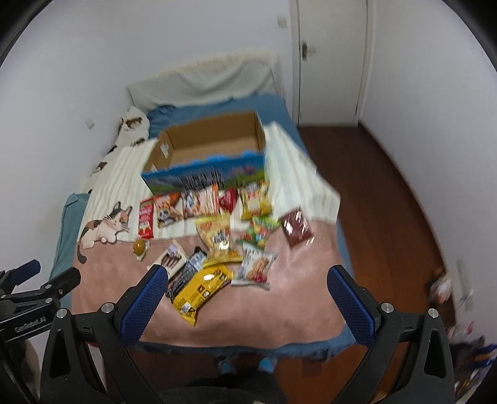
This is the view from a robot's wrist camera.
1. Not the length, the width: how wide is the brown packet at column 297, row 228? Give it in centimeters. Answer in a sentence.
The real-world width of the brown packet at column 297, row 228 is close to 6.3 cm.
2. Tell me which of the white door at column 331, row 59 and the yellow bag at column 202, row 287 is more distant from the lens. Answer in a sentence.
Between the white door at column 331, row 59 and the yellow bag at column 202, row 287, the more distant from the lens is the white door.
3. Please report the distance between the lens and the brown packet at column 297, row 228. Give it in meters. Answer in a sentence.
The depth of the brown packet at column 297, row 228 is 0.437 m.
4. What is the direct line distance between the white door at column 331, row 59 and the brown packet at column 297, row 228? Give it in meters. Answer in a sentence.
The distance from the white door at column 331, row 59 to the brown packet at column 297, row 228 is 1.888 m.
